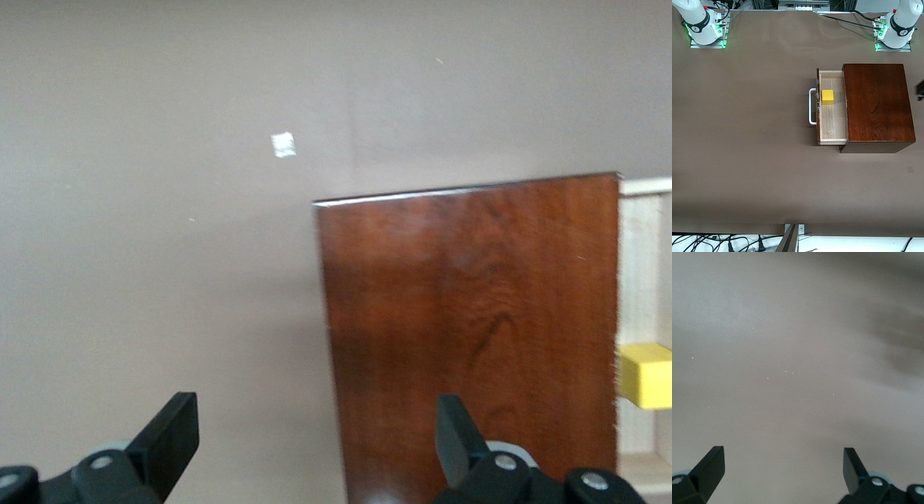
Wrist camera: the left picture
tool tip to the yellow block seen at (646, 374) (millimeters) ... 405
